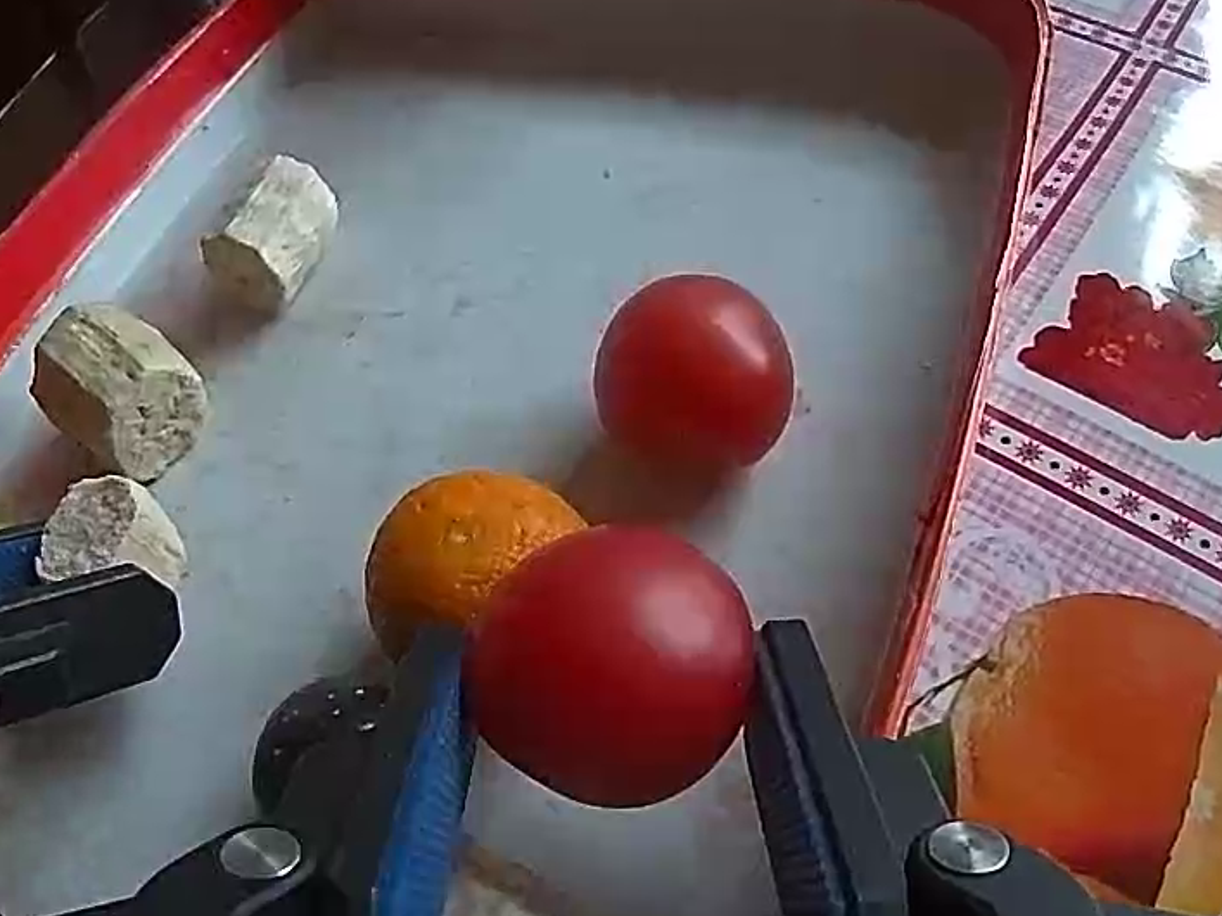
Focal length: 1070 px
What's the z-distance of the red tomato seen at (616, 648) from the camera? Use a full sentence. The picture puts the red tomato seen at (616, 648) at a depth of 11 centimeters.
Set the gripper width for the red tomato seen at (616, 648): how wide is it? Use a full sentence. The real-world width of the red tomato seen at (616, 648) is close to 3 centimeters.
If you measured straight from the red tomato seen at (616, 648) to the orange tangerine seen at (451, 540) with a ruler, what would you get? Use a full sentence. The orange tangerine seen at (451, 540) lies at a distance from the red tomato seen at (616, 648) of about 4 centimeters.
